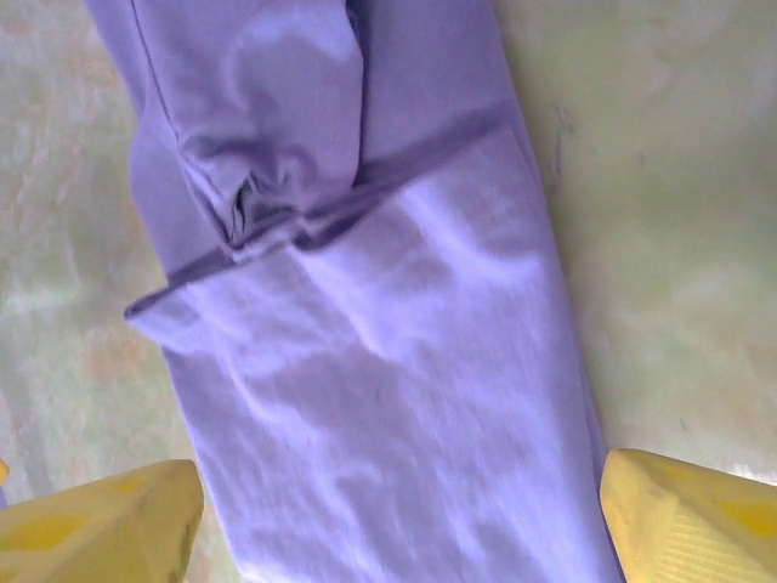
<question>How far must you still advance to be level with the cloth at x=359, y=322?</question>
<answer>About 0.099 meters along the axis.</answer>
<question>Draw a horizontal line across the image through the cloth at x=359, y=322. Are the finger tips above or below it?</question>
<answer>The finger tips appear below the cloth at x=359, y=322 in the image.</answer>
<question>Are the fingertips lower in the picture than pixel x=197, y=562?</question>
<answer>No.</answer>
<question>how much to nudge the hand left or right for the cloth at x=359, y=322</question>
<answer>It's 0.015 meters left.</answer>
